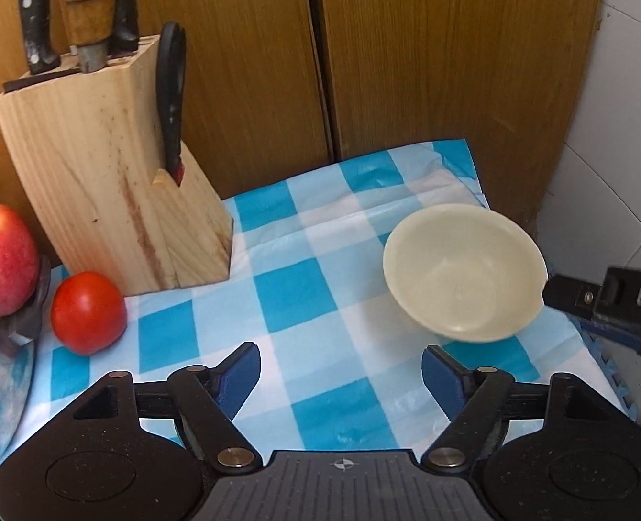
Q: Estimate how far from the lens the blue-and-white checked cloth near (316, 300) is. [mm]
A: It's roughly 275 millimeters from the lens.
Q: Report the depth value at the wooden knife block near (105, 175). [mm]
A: The wooden knife block near (105, 175) sits about 203 millimeters away.
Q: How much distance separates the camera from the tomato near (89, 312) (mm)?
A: Around 238 millimeters.
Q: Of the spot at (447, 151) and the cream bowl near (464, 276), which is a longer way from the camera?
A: Looks like the spot at (447, 151).
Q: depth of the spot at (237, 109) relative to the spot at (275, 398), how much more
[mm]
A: 66 millimeters behind.
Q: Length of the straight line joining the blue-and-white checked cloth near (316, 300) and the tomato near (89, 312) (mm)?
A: It's about 184 millimeters.
